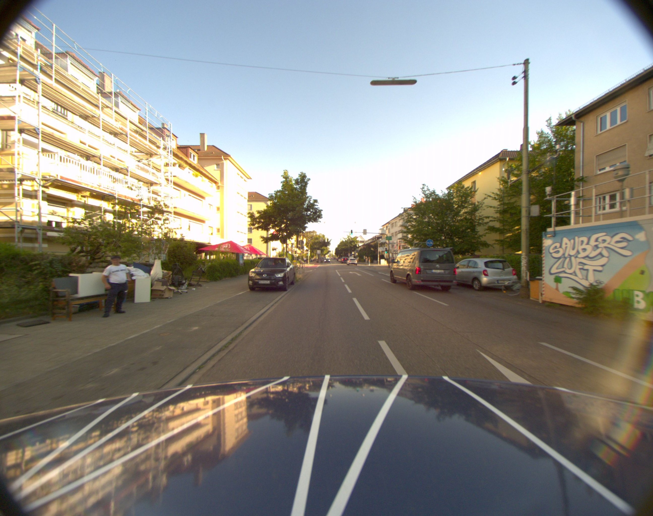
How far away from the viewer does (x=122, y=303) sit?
241 inches

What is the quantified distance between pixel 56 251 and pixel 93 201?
3.24m

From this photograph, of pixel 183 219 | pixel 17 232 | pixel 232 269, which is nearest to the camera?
pixel 17 232

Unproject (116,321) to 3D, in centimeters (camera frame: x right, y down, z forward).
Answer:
(-541, 157, 586)

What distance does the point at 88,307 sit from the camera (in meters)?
5.69

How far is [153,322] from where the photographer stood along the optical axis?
5.86 m

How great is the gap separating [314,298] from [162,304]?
17.8ft

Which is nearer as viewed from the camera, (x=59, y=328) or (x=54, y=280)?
(x=59, y=328)

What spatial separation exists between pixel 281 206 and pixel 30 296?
1009 cm

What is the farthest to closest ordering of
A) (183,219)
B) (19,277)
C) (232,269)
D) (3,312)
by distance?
1. (183,219)
2. (232,269)
3. (19,277)
4. (3,312)

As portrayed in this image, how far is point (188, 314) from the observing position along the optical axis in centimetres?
666

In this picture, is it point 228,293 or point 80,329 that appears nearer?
point 80,329

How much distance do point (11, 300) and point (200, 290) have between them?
20.2ft

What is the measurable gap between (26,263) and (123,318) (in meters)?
2.67

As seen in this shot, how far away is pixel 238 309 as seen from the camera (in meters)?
7.56

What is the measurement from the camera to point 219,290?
11.3m

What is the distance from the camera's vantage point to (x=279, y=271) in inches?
429

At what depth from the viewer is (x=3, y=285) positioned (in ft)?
18.4

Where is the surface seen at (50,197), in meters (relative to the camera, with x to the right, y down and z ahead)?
(-12.82, -2.91, 10.59)

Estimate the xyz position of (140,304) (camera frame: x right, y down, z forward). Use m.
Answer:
(-6.09, 1.45, 7.48)

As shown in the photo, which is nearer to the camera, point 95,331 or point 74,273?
point 95,331

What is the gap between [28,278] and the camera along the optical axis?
6.01 m

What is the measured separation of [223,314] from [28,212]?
11.0m
